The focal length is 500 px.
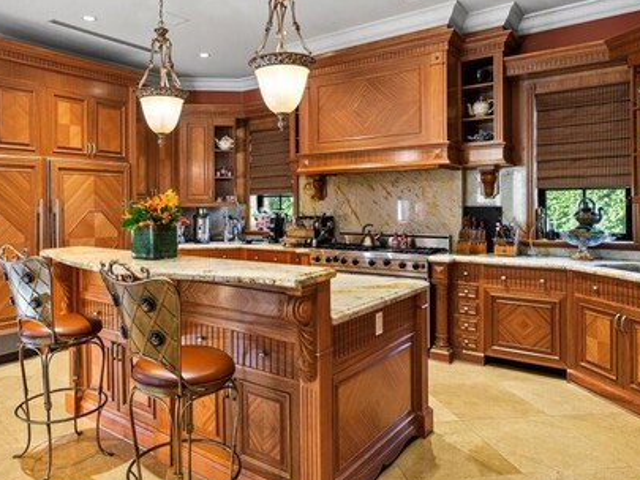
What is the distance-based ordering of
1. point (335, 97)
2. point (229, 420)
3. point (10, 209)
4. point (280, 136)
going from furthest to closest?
1. point (280, 136)
2. point (335, 97)
3. point (10, 209)
4. point (229, 420)

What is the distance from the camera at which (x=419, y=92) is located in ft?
14.7

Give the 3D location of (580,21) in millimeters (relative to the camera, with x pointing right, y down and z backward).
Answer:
(2163, -1848, -4386)

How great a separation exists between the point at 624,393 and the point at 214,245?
3823 millimetres

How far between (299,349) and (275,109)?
4.02ft

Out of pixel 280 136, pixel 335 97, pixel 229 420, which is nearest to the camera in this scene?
pixel 229 420

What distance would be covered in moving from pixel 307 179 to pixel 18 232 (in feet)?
9.82

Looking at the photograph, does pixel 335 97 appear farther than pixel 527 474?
Yes

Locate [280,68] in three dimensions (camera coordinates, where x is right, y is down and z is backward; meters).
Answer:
(-0.20, -0.86, -2.45)

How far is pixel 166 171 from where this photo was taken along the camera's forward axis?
5878 mm

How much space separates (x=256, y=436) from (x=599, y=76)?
3949mm

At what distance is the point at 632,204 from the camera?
4.20 meters

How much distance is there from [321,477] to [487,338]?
264 centimetres

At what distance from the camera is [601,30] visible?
4323mm

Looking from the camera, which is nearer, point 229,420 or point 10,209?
point 229,420

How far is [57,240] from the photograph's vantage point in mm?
4326

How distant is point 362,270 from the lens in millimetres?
4754

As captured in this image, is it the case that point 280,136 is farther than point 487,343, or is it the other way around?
point 280,136

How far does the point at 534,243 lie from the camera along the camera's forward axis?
4653 mm

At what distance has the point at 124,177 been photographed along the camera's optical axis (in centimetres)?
496

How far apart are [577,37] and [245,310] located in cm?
385

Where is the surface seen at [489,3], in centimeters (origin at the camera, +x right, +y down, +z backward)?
(139, -197, -424)

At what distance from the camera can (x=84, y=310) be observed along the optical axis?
314 cm
